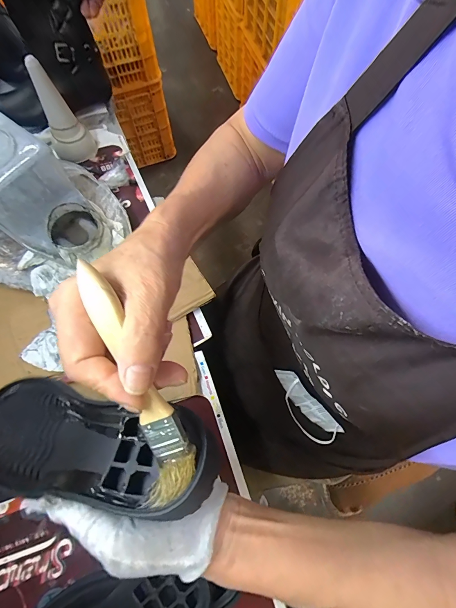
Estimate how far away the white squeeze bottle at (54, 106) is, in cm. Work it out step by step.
Opposite edges: (25, 60), (95, 157)
Real span parallel to the image plane ~ 18.5 cm
Apparent span = sqrt((95 - 25)**2 + (157 - 60)**2) = 120 px
Focal length ~ 310 px
Depth = focal length * real span / apparent span = 310 * 18.5 / 120 = 47.8 cm
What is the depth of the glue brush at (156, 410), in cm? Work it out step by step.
Opposite edges: (90, 264), (164, 507)
Real span parallel to the image plane ~ 13.9 cm
Apparent span = sqrt((164 - 90)**2 + (507 - 264)**2) = 254 px
Depth = focal length * real span / apparent span = 310 * 13.9 / 254 = 17.0 cm
